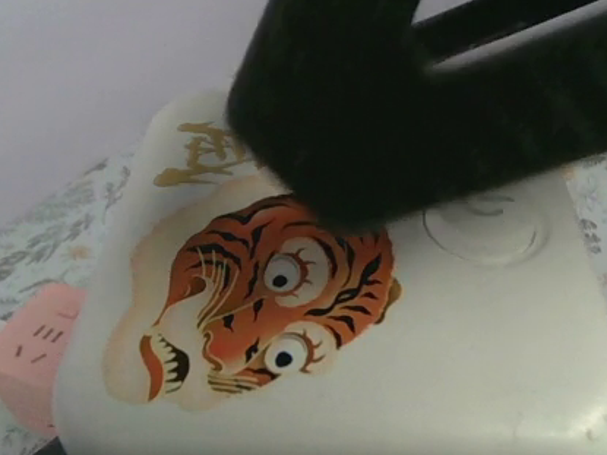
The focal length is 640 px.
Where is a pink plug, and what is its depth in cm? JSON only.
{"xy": [19, 356], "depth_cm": 32.0}
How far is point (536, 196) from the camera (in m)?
0.071
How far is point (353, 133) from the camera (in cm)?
4.8
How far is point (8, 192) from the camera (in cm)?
55.4
